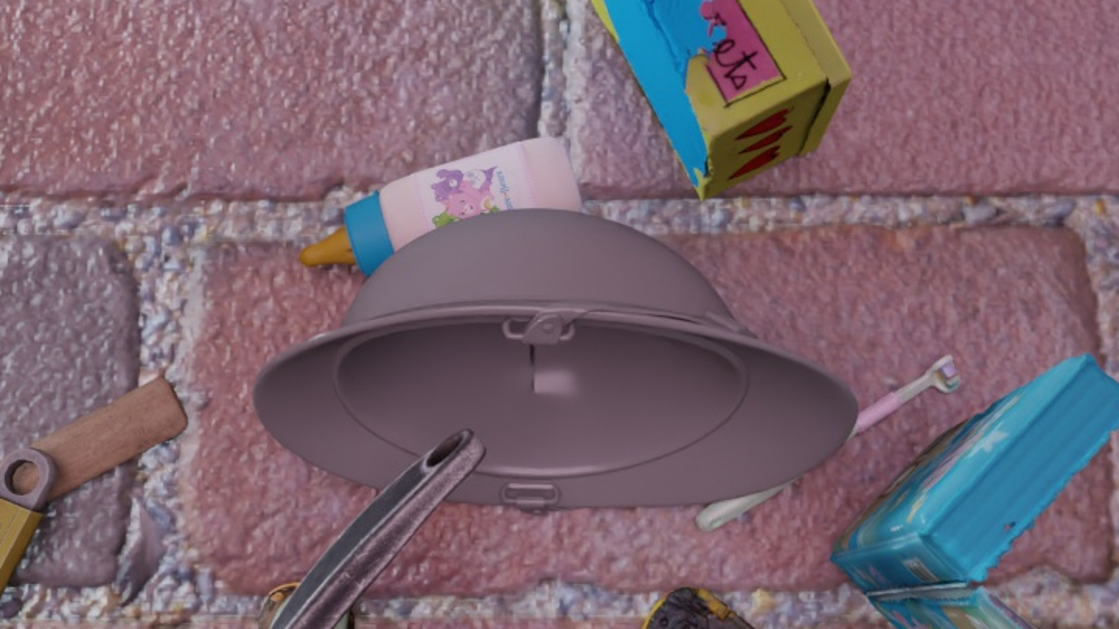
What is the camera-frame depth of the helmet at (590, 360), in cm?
67.1
